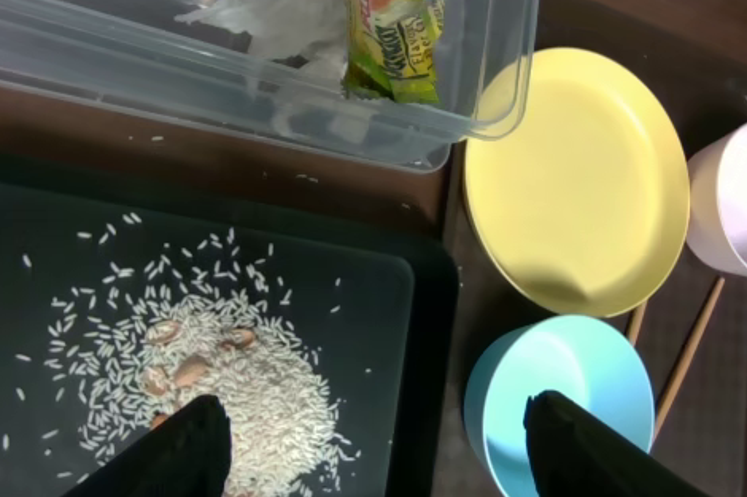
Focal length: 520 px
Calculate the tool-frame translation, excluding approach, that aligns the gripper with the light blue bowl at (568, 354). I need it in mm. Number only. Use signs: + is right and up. +127, -143
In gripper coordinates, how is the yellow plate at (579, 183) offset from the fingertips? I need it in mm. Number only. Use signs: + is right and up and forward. +147, -54, +276
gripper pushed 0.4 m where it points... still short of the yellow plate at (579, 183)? No
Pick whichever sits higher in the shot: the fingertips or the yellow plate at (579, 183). The yellow plate at (579, 183)
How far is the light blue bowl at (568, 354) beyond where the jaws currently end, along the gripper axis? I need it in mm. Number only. 197
